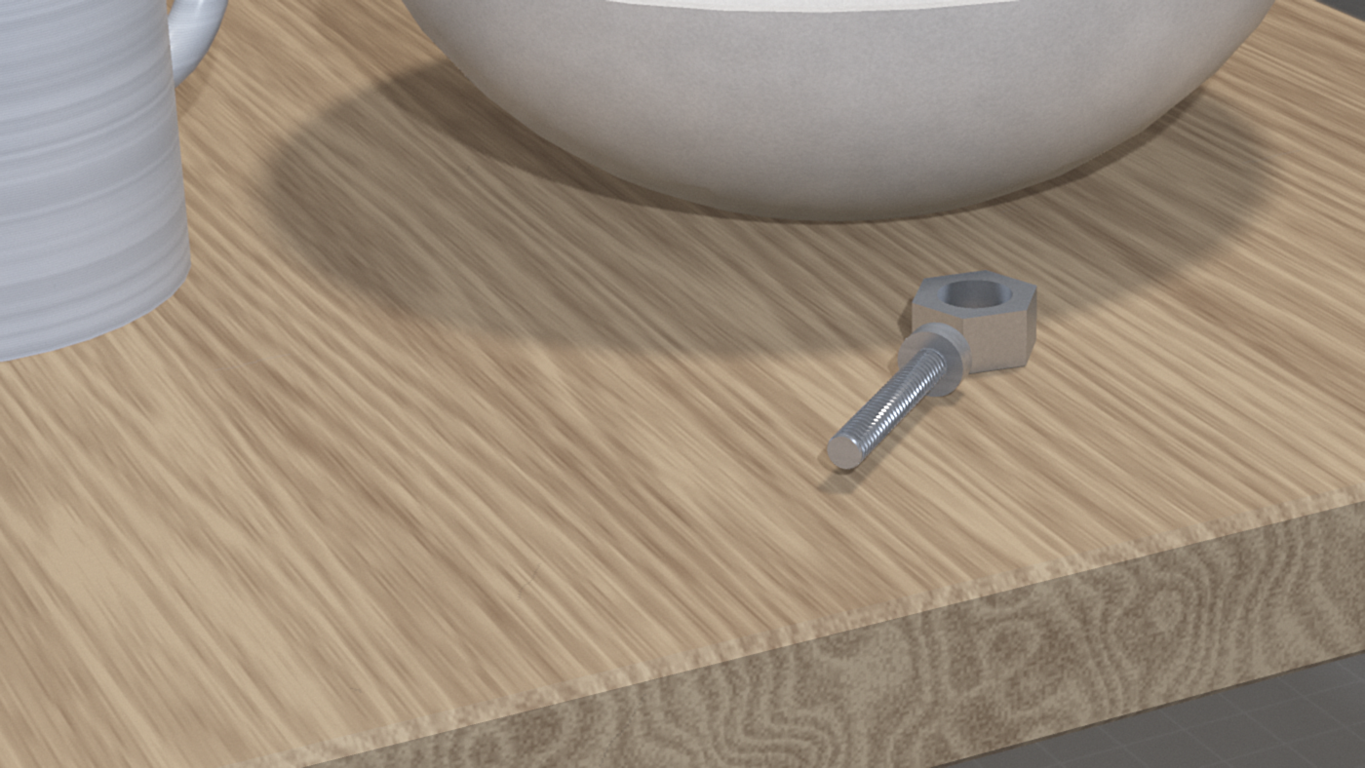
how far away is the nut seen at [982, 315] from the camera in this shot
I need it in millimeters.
Around 551 millimeters.
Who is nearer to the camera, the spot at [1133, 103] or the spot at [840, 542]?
The spot at [840, 542].
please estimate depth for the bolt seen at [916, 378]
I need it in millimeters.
Around 534 millimeters.
